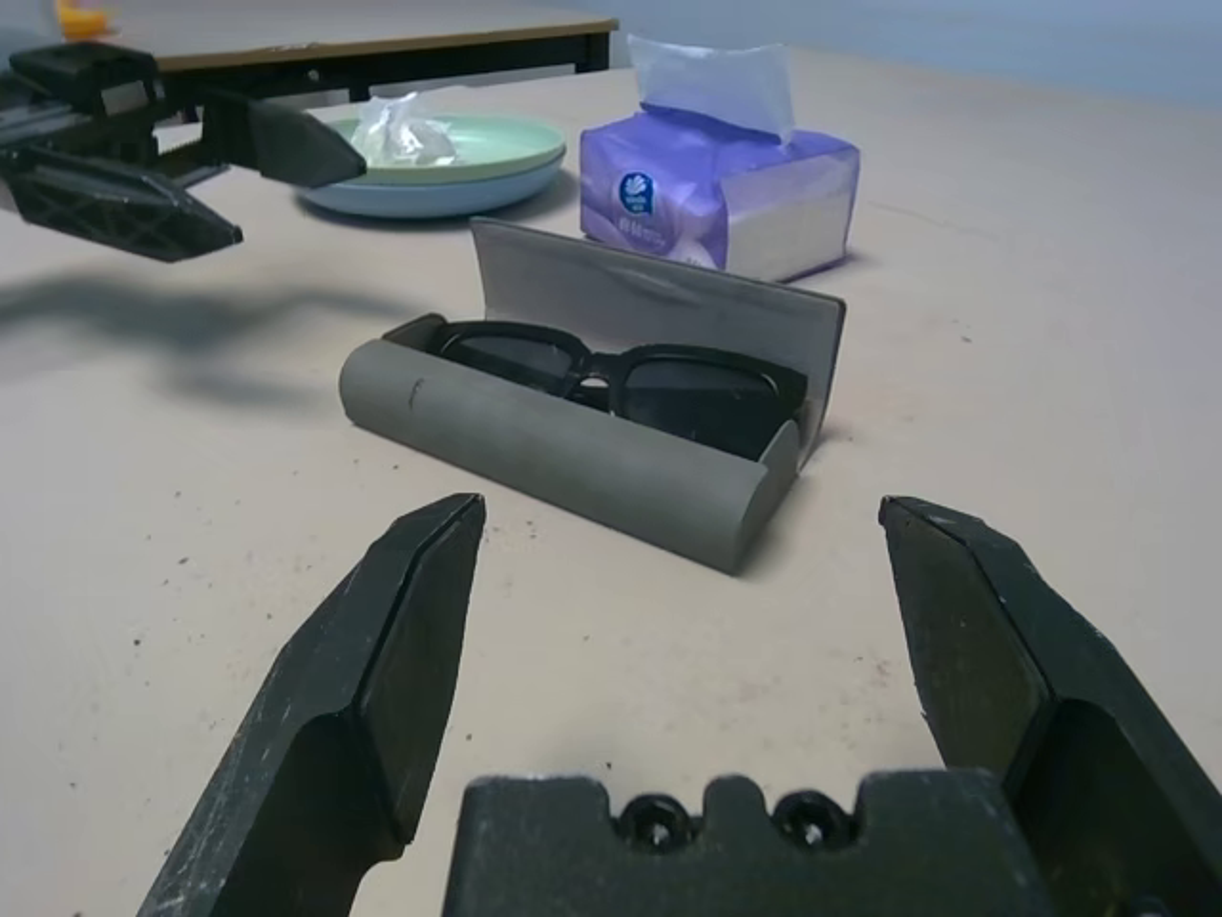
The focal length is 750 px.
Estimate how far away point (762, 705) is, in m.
0.177
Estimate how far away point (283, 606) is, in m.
0.195
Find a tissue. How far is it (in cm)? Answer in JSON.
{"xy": [707, 180], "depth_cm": 36.4}
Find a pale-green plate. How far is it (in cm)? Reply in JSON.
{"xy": [493, 144], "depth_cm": 55.9}
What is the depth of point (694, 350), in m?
0.265
